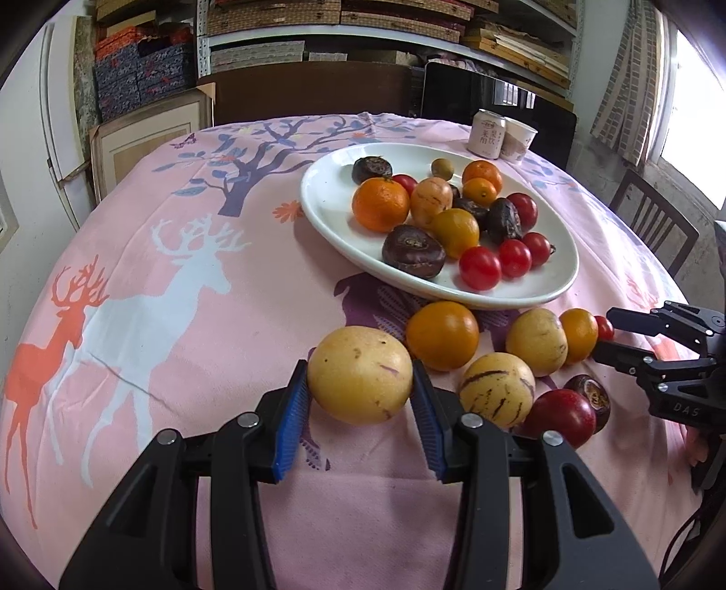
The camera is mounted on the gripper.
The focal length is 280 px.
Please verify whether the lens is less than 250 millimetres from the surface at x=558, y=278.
Yes.
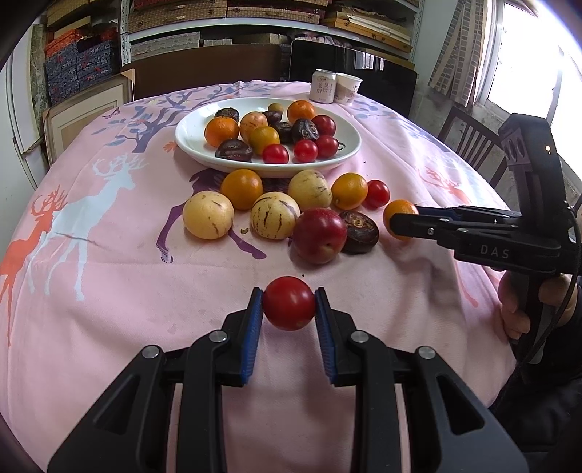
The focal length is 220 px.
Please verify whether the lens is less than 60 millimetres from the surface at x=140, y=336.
No.
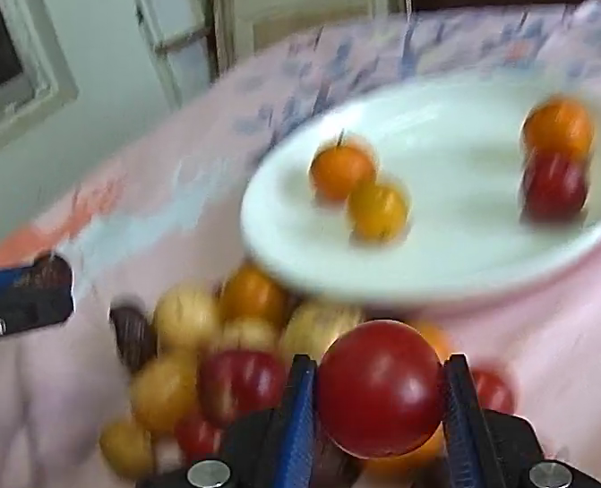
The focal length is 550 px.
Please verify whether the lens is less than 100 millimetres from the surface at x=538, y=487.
Yes.
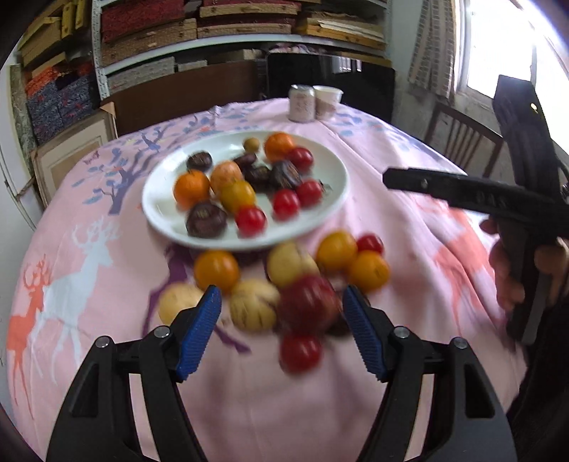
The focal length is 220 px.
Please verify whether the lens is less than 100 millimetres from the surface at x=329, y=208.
No.
